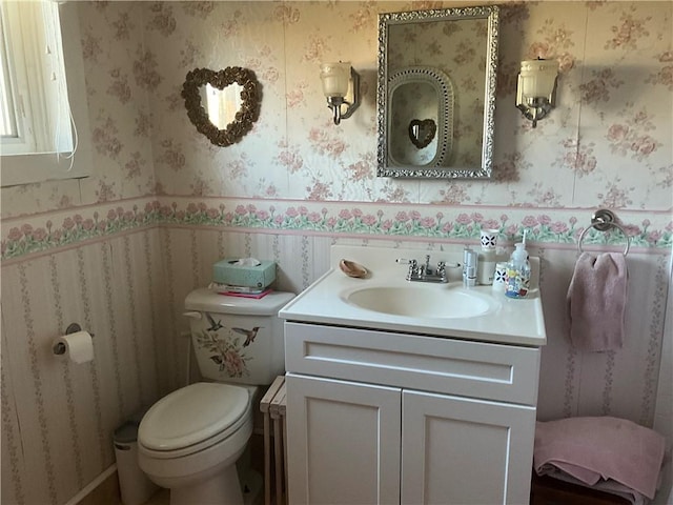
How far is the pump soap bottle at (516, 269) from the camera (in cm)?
164.6
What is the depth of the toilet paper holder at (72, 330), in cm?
179.4
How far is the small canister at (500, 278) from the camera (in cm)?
170.6
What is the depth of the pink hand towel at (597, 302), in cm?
172.9
